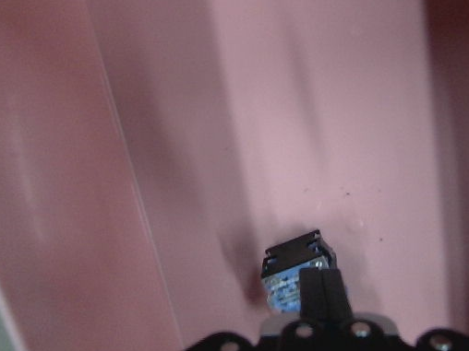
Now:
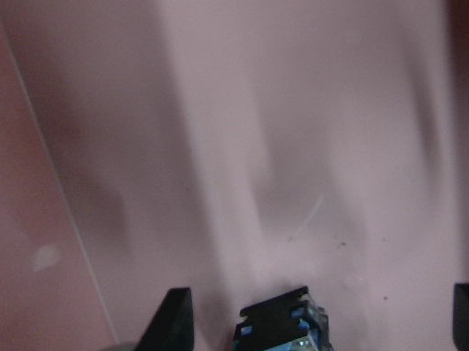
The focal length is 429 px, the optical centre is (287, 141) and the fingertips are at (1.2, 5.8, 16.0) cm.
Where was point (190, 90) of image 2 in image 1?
[233, 71]
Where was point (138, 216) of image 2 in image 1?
[186, 173]
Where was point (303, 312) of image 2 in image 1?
[317, 244]
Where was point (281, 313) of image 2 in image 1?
[299, 247]
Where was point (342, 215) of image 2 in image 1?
[347, 170]
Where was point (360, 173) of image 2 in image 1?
[361, 137]
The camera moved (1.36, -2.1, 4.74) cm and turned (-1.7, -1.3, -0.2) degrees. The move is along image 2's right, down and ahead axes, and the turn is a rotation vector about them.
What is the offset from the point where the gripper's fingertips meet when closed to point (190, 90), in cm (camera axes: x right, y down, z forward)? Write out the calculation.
Match in image 1: (233, 71)
Lens distortion: small
With the camera's turn undone = (233, 71) rotated by (1.7, 1.3, 0.2) degrees = (243, 58)
Disparity in x = 243 - 190 = 53 px
Pixels from centre = 243 - 287 = -44 px
Depth = (focal length * move right - pixels from centre * move ahead) / disparity = (429 * 1.36 - (-44) * 4.74) / 53 = (583.44 - (-208.56)) / 53 = 792 / 53 = 14.9 cm
Right of the camera = (x - centre x) * depth / focal length = (190 - 287) * 14.9 / 429 = -3.4 cm
Down from the camera = (y - centre y) * depth / focal length = (90 - 141) * 14.9 / 429 = -1.8 cm
From the fingertips = (right, down, depth) - fingertips = (-3.4, -1.8, 14.9) - (1.2, 5.8, 16.0) = (-4.6, -7.6, -1.1) cm
Would closing now pinch that exact spot? no
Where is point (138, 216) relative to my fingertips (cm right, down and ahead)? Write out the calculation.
Match in image 1: (186, 173)
Lens distortion: small
With the camera's turn undone = (186, 173) rotated by (1.7, 1.3, 0.2) degrees = (196, 160)
Disparity in x = 196 - 138 = 58 px
Pixels from centre = 196 - 287 = -91 px
Depth = (focal length * move right - pixels from centre * move ahead) / disparity = (429 * 1.36 - (-91) * 4.74) / 58 = (583.44 - (-431.34)) / 58 = 1014.78 / 58 = 17.5 cm
Right of the camera = (x - centre x) * depth / focal length = (138 - 287) * 17.5 / 429 = -6.1 cm
Down from the camera = (y - centre y) * depth / focal length = (216 - 141) * 17.5 / 429 = 3.1 cm
From the fingertips = (right, down, depth) - fingertips = (-6.1, 3.1, 17.5) - (1.2, 5.8, 16.0) = (-7.3, -2.7, 1.5) cm
Would closing now pinch that exact spot? no
